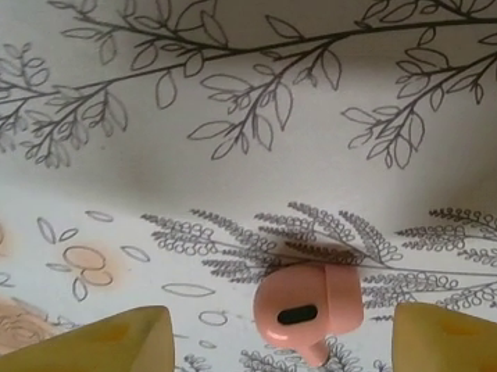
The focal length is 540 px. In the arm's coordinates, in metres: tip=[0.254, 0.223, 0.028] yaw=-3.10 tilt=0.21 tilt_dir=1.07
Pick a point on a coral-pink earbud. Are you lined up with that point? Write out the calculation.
Coral-pink earbud: pixel (307, 306)
Spot straight below the gripper: (288, 275)
Gap right in the picture ≈ 0.004 m
Gap up in the picture ≈ -0.005 m
Picture right, in the arm's axes = (cos(yaw), sin(yaw)) = (cos(-3.10), sin(-3.10)) = (-0.999, -0.042)
Picture up, in the arm's axes = (-sin(yaw), cos(yaw)) = (0.042, -0.999)
Move = gap right * picture right + gap up * picture up = 0.004 * (-0.999, -0.042) + (-0.005) * (0.042, -0.999) = (-0.004, 0.005) m
Target = tip + move = (0.254, 0.223) + (-0.004, 0.005) = (0.250, 0.228) m
Length of the move = sqrt((-0.004)^2 + 0.005^2) = 0.006 m
Lined up (within 0.02 m)? 0.006 < 0.02, so yes
